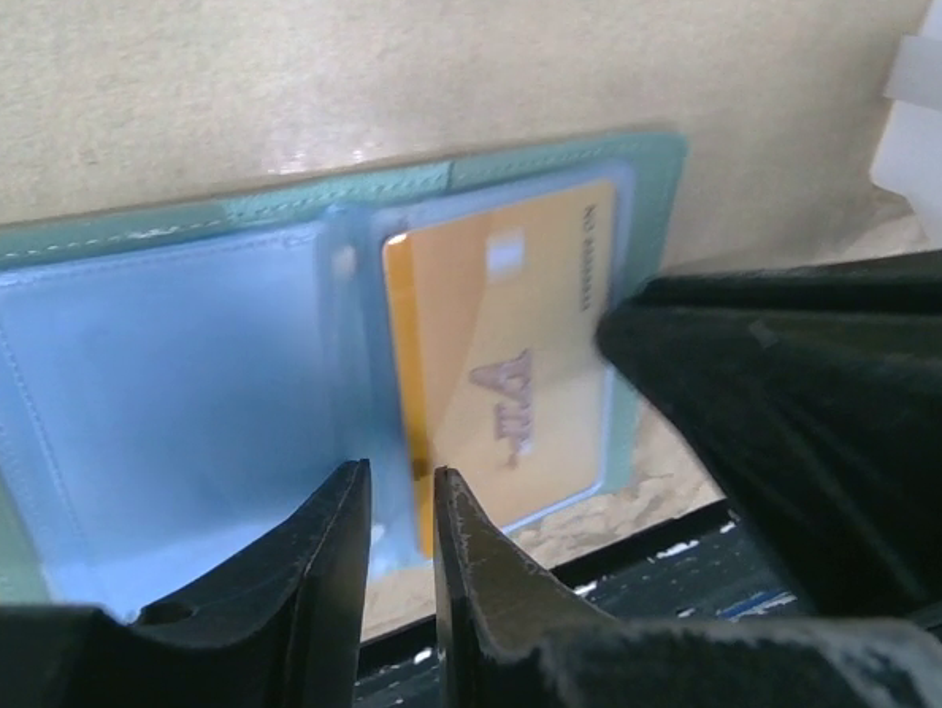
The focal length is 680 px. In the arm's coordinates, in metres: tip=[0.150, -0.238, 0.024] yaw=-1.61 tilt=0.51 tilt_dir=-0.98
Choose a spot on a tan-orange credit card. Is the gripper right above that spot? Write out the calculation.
Tan-orange credit card: pixel (493, 273)
Spot straight below the gripper: (378, 443)
Gap right in the image ~ 0.027 m
Gap up in the image ~ 0.039 m
Image right, in the arm's axes = (cos(yaw), sin(yaw)) = (cos(-1.61), sin(-1.61)) = (-0.039, -0.999)
Image up, in the arm's axes = (-sin(yaw), cos(yaw)) = (0.999, -0.039)
Move = gap right * image right + gap up * image up = 0.027 * (-0.039, -0.999) + 0.039 * (0.999, -0.039) = (0.038, -0.028) m
Target = tip + move = (0.150, -0.238) + (0.038, -0.028) = (0.188, -0.266) m
Distance to move = sqrt(0.038**2 + (-0.028)**2) = 0.047 m
Lined up (within 0.02 m)? 0.047 >= 0.02, so no
